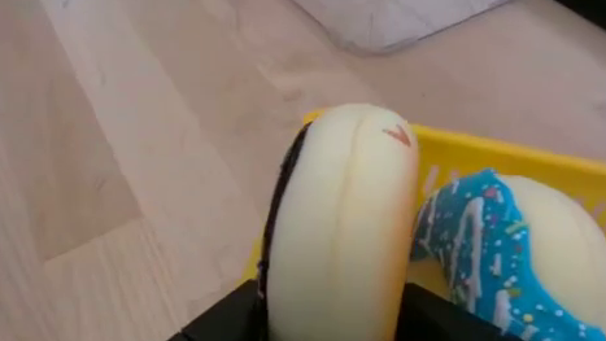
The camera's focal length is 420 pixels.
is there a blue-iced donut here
yes
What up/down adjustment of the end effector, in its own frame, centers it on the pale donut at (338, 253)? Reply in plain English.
Just 0.025 metres up.
